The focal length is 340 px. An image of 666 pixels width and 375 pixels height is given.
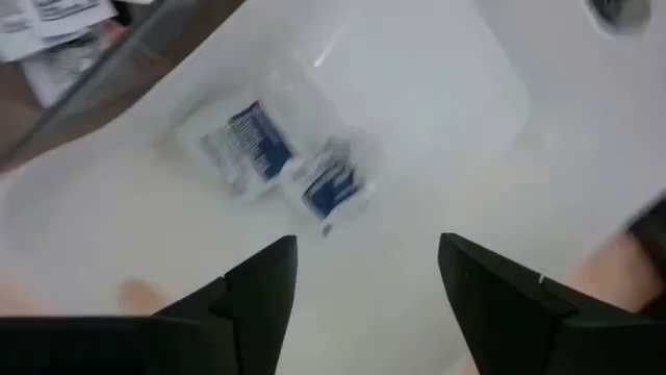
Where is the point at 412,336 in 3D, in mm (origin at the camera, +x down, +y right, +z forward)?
(85, 45, 193)

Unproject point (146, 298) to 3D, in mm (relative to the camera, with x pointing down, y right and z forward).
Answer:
(55, -95, 170)

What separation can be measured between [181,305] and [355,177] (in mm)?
115

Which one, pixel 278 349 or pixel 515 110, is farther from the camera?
pixel 515 110

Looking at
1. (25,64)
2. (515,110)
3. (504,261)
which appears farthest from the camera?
(515,110)

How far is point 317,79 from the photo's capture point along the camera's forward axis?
0.16 m

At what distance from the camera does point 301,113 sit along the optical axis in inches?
6.22

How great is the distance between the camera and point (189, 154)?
0.16 m

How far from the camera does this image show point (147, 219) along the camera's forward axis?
0.16m

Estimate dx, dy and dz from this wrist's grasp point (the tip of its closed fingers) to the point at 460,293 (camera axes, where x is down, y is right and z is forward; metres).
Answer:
(0.009, 0.024, -0.019)

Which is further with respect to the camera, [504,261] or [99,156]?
[99,156]

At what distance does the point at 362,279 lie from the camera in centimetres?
18.1

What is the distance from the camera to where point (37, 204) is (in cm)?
15.5

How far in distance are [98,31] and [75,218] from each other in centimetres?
8.5

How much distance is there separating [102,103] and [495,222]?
0.18 metres

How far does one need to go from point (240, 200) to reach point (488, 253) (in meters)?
0.11

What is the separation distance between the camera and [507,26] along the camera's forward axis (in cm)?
16.0

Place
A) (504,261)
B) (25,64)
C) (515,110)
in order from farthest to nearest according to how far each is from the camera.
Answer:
(515,110) > (25,64) > (504,261)

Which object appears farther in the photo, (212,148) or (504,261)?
(212,148)

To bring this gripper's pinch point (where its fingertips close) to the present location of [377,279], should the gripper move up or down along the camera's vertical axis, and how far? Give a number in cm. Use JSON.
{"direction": "down", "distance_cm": 3.0}

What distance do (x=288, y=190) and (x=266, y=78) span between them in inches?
2.06

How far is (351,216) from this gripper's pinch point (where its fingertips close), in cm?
6.3

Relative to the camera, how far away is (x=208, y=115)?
0.15m

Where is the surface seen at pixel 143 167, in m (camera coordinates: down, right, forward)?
(-0.010, -0.088, 0.155)

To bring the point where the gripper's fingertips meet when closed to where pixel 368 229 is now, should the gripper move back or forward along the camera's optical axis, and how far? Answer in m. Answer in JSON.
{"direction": "forward", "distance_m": 0.066}

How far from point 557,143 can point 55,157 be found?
24.4 centimetres

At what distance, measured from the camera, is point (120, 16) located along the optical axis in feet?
0.44
